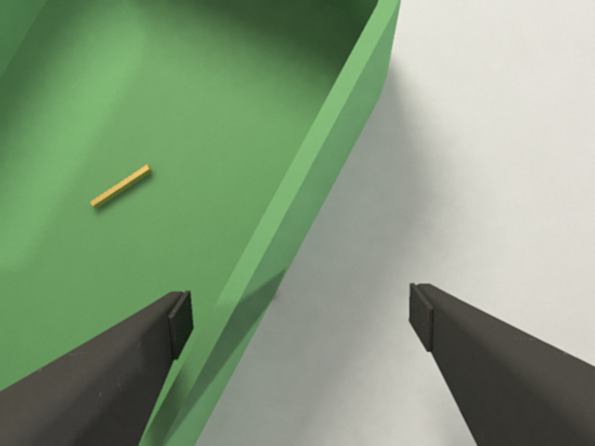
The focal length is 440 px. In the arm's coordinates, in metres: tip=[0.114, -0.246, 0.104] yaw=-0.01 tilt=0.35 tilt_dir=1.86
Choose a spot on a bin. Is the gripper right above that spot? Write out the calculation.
Bin: pixel (205, 157)
Spot straight below the gripper: (310, 300)
Error right in the image ≈ -0.045 m
Error up in the image ≈ 0.065 m
Image right, in the arm's axes = (cos(yaw), sin(yaw)) = (cos(-0.01), sin(-0.01)) = (1.000, -0.010)
Image up, in the arm's axes = (-sin(yaw), cos(yaw)) = (0.010, 1.000)
Move = error right × image right + error up × image up = -0.045 × (1.000, -0.010) + 0.065 × (0.010, 1.000) = (-0.044, 0.065) m
Goal = tip + move = (0.114, -0.246) + (-0.044, 0.065) = (0.070, -0.181) m
Distance to move = √((-0.044)² + 0.065²) = 0.078 m
Lined up (within 0.02 m)? 0.078 ≥ 0.02, so no
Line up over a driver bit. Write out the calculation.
Driver bit: pixel (121, 186)
Spot straight below the gripper: (310, 300)
Error right in the image ≈ -0.083 m
Error up in the image ≈ 0.053 m
Image right, in the arm's axes = (cos(yaw), sin(yaw)) = (cos(-0.01), sin(-0.01)) = (1.000, -0.010)
Image up, in the arm's axes = (-sin(yaw), cos(yaw)) = (0.010, 1.000)
Move = error right × image right + error up × image up = -0.083 × (1.000, -0.010) + 0.053 × (0.010, 1.000) = (-0.082, 0.054) m
Goal = tip + move = (0.114, -0.246) + (-0.082, 0.054) = (0.032, -0.192) m
Distance to move = √((-0.082)² + 0.054²) = 0.098 m
Lined up already (within 0.02 m)? 0.098 ≥ 0.02, so no
